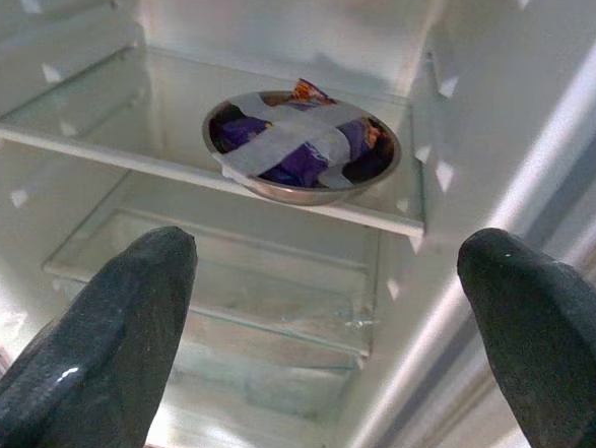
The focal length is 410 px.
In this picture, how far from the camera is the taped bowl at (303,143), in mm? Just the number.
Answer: 325
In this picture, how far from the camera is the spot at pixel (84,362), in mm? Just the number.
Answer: 56
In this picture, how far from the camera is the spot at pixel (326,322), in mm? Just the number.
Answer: 473
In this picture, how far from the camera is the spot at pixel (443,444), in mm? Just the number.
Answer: 269
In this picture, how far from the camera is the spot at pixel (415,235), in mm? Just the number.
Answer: 325
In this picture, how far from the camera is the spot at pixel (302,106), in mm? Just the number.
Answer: 371
